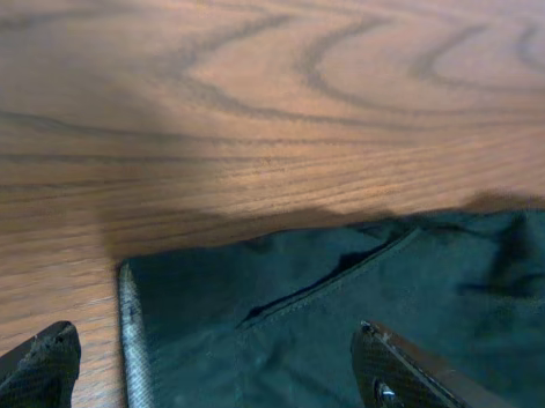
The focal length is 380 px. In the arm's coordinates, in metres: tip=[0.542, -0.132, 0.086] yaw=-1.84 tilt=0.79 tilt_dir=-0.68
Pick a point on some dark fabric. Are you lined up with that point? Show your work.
Dark fabric: pixel (468, 279)
Spot straight below the gripper: (149, 325)
Offset right in the picture ≈ 0.197 m
Offset up in the picture ≈ 0.026 m
Picture right, in the arm's axes = (cos(yaw), sin(yaw)) = (cos(-1.84), sin(-1.84)) = (-0.266, -0.964)
Picture up, in the arm's axes = (-sin(yaw), cos(yaw)) = (0.964, -0.266)
Move = offset right × picture right + offset up × picture up = 0.197 × (-0.266, -0.964) + 0.026 × (0.964, -0.266) = (-0.027, -0.197) m
Goal = tip + move = (0.542, -0.132) + (-0.027, -0.197) = (0.515, -0.329) m
Length of the move = √((-0.027)² + (-0.197)²) = 0.199 m
Lined up (within 0.02 m)? 0.199 ≥ 0.02, so no
